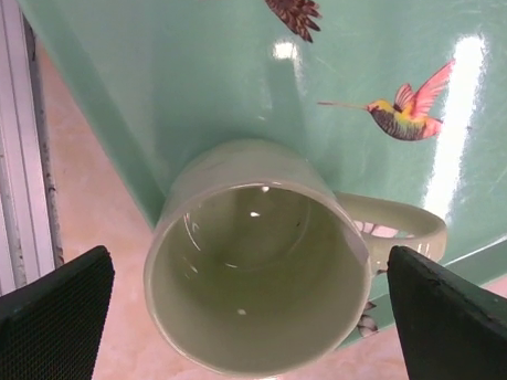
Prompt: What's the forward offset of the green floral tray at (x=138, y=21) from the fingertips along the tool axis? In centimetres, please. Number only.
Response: 13.3

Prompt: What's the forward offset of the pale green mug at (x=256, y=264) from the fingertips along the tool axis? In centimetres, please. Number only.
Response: 6.7

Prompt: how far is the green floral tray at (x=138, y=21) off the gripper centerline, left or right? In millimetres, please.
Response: left by 54

